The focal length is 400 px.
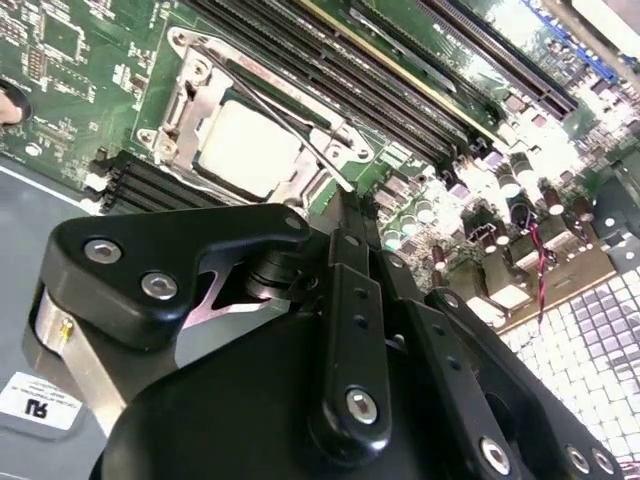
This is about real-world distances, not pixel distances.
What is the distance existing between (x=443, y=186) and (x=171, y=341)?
0.522ft

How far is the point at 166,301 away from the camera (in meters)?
0.070

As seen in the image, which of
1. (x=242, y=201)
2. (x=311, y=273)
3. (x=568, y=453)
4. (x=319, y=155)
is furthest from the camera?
(x=242, y=201)

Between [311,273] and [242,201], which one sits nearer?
[311,273]

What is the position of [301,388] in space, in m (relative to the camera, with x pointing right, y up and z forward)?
(-0.003, -0.026, 0.069)

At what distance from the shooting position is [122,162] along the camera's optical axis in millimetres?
204

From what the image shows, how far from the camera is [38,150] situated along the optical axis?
0.699 feet

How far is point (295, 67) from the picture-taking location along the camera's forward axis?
0.162 metres

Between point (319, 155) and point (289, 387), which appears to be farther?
point (319, 155)

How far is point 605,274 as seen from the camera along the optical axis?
178 mm

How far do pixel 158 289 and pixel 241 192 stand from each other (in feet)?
0.463

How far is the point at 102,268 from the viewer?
0.070 metres

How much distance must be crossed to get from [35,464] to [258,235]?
0.142 meters

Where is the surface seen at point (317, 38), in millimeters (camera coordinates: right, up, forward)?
(0, 79, 156)

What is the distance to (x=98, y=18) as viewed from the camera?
16.2cm

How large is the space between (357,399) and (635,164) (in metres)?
0.179

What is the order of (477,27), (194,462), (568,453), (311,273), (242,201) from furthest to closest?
(242,201) → (477,27) → (311,273) → (568,453) → (194,462)

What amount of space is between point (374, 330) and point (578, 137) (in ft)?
0.493

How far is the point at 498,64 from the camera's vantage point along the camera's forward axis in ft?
0.480

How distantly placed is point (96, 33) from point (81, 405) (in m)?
0.162

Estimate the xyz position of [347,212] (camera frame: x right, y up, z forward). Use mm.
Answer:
(10, 9, 139)

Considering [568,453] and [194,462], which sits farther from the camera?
[568,453]

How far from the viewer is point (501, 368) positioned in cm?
9.6
